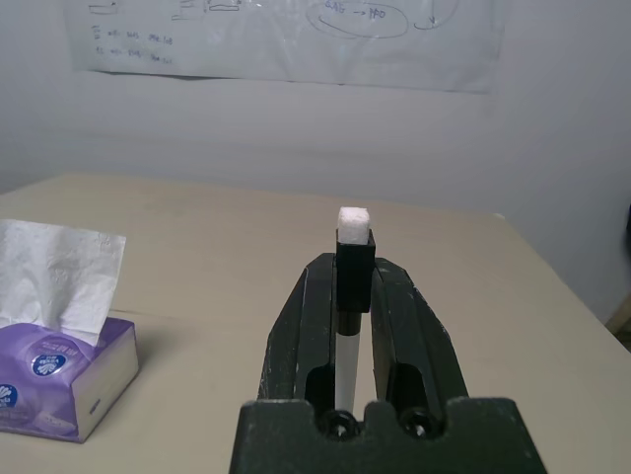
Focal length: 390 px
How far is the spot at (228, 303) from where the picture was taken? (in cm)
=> 53.9 cm
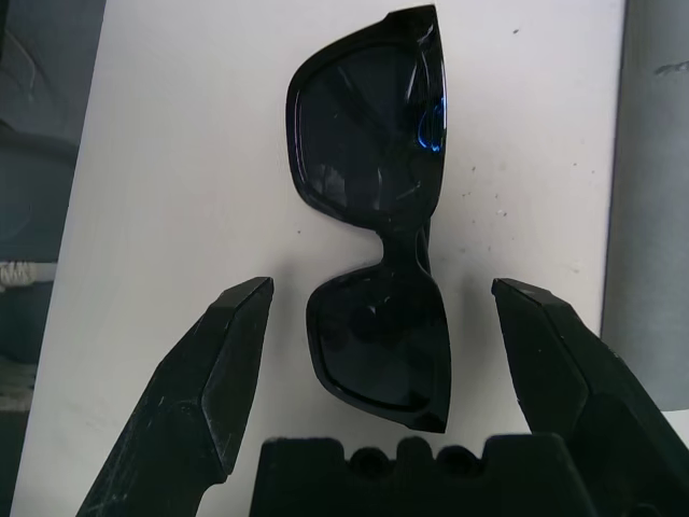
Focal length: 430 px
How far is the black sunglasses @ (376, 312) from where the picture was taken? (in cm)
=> 14.2 cm
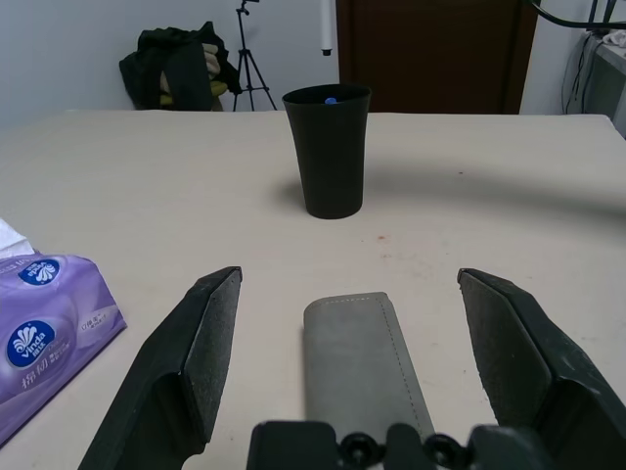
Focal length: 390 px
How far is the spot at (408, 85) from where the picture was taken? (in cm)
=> 209.6 cm
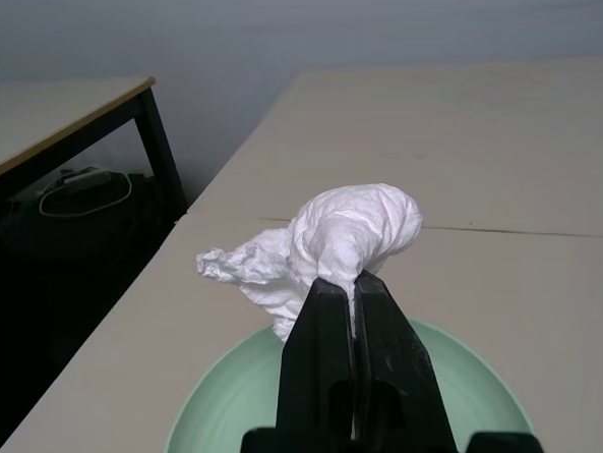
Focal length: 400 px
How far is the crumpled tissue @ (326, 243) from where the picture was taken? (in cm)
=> 10.9 cm
